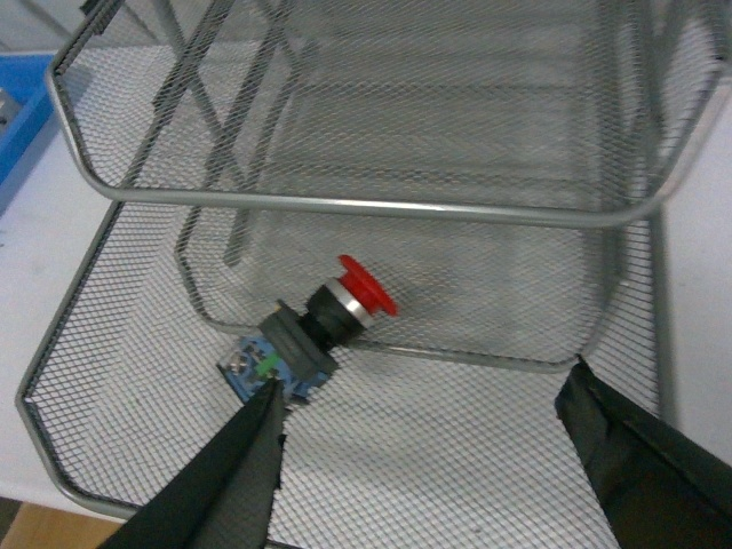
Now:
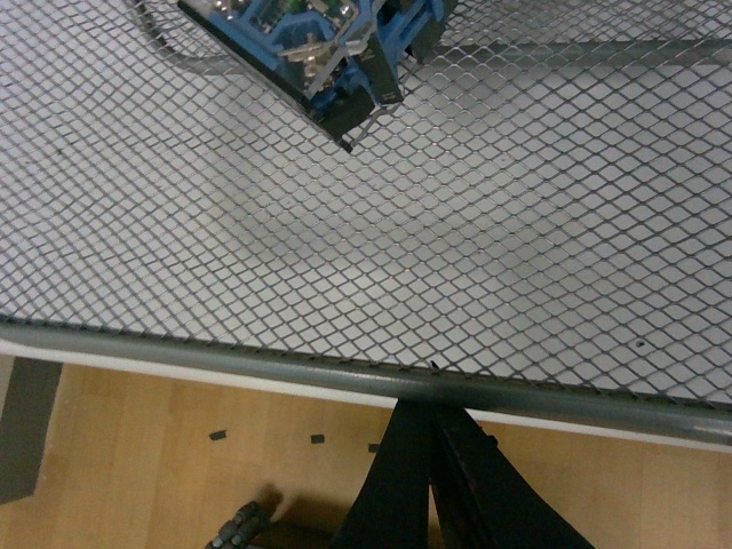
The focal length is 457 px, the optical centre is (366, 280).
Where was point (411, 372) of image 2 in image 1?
on the gripper
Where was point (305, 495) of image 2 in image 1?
out of view
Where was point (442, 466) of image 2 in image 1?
on the gripper
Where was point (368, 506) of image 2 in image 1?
on the gripper
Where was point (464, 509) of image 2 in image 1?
on the gripper
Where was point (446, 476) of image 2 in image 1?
on the gripper
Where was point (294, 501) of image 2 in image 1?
out of view
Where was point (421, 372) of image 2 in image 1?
on the gripper
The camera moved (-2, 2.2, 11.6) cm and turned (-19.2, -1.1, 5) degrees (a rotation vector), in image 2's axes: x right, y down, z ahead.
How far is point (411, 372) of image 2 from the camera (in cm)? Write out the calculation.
Same point in image 1: it moves with the camera, so can't triangulate
Estimated depth ≈ 9.1 cm
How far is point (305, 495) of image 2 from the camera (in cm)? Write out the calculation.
Same point in image 1: out of view, so can't triangulate
Estimated depth ≈ 87.3 cm
